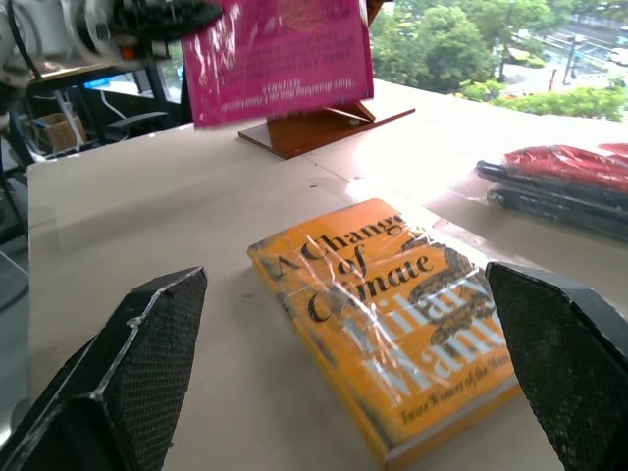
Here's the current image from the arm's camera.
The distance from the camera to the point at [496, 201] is 411 millimetres.
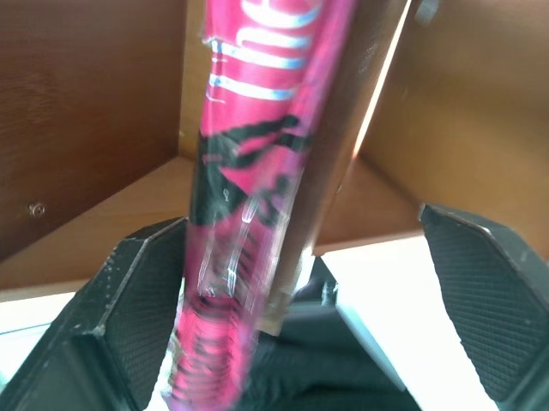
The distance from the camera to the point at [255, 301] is 87 millimetres.
